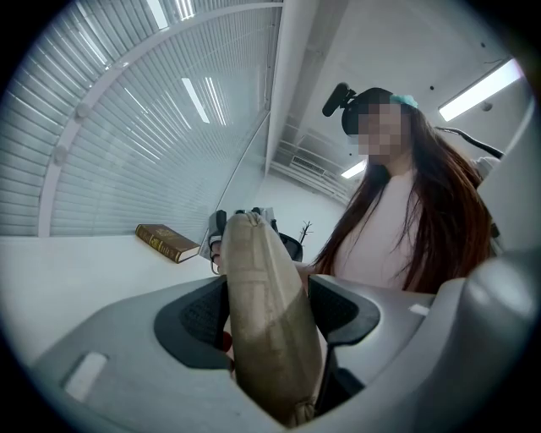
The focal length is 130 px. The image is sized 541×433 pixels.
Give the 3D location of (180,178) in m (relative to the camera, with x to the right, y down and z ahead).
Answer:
(-0.453, -0.180, 0.563)

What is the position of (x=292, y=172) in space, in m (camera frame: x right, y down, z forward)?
(0.694, -1.250, 3.651)

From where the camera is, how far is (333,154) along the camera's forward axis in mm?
3048

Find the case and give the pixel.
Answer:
(263, 313)

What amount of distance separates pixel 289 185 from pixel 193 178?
3555mm

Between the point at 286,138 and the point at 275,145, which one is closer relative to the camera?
the point at 275,145

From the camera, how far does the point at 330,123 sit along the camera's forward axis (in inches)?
86.52

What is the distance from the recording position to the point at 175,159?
476mm

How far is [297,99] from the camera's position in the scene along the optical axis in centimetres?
197.4

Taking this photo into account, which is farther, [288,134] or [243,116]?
[288,134]

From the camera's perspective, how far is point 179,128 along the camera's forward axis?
409 millimetres

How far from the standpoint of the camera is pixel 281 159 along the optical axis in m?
3.928

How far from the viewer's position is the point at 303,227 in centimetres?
387.3

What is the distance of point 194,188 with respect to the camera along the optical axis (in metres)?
0.725

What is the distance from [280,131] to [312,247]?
133.13 inches

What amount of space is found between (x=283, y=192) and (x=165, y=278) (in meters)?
3.818

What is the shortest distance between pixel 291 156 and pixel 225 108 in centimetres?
356.9

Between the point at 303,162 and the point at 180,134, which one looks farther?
the point at 303,162
